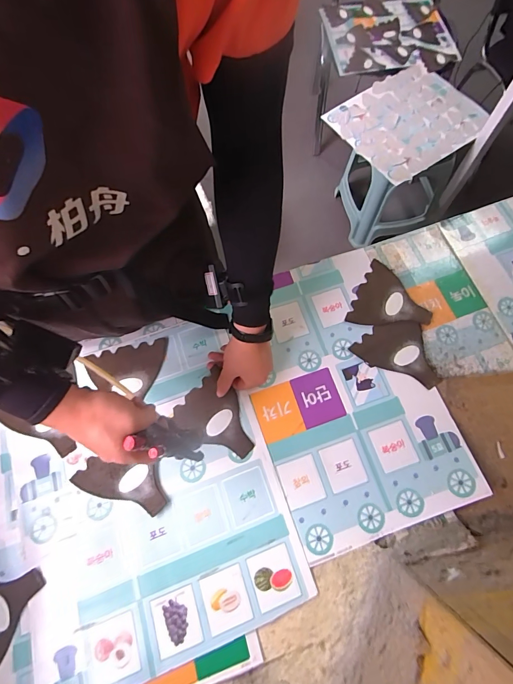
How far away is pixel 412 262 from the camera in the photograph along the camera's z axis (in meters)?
0.679

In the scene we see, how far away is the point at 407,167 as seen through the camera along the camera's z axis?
1.100m

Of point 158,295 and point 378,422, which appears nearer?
point 158,295

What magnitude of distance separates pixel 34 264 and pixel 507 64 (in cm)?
169.4

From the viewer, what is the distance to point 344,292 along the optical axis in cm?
64.9

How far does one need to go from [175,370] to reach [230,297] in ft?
0.645

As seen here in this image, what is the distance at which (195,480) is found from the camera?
56.1 centimetres

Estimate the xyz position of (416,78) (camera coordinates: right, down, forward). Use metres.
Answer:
(0.585, -0.963, 1.215)

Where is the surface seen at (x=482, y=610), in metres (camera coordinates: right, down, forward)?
(0.215, 0.253, 0.341)

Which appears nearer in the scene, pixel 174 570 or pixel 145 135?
pixel 145 135

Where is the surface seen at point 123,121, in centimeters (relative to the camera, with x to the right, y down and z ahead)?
(-8.6, -14.4, 22.9)

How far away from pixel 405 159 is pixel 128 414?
116.4cm

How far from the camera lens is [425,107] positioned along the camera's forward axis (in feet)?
3.933

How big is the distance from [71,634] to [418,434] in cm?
55.8

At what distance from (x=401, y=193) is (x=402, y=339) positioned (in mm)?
1264

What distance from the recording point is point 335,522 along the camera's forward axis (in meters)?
0.530

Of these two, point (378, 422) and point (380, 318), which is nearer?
point (378, 422)

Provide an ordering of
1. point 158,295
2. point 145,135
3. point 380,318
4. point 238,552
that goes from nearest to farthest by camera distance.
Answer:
point 145,135 → point 158,295 → point 238,552 → point 380,318

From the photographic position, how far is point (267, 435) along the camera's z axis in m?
0.577

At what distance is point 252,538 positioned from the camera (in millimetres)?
529

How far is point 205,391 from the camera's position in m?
0.603

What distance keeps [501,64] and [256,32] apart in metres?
1.535

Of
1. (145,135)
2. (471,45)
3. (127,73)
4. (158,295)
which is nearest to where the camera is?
(127,73)
